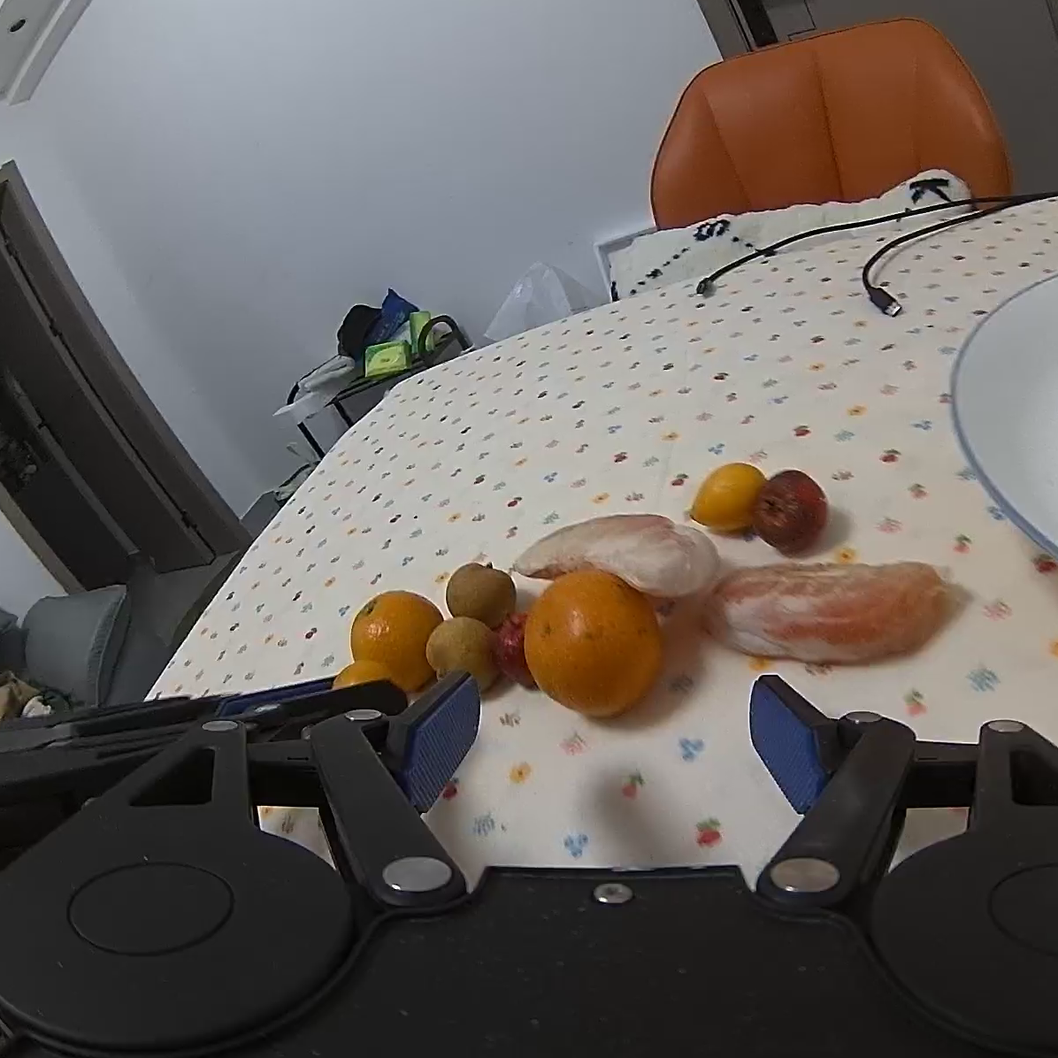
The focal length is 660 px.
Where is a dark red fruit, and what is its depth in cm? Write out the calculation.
Position in the image: (793, 511)
Edge pixels: (769, 543), (812, 479)
Span in the image = sqrt((812 - 769)^2 + (543 - 479)^2) = 77 px
True span ≈ 2.6 cm
Depth = focal length * true span / span in the image = 660 * 2.6 / 77 = 22.3 cm
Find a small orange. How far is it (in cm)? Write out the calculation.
Position in the image: (591, 631)
Edge pixels: (534, 603), (652, 683)
Span in the image = sqrt((652 - 534)^2 + (683 - 603)^2) = 143 px
True span ≈ 4.3 cm
Depth = focal length * true span / span in the image = 660 * 4.3 / 143 = 19.8 cm
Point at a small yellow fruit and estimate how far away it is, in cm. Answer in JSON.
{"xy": [724, 503], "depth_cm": 23.1}
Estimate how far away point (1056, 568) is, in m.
0.166
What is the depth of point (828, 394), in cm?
28.5
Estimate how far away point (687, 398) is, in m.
0.338
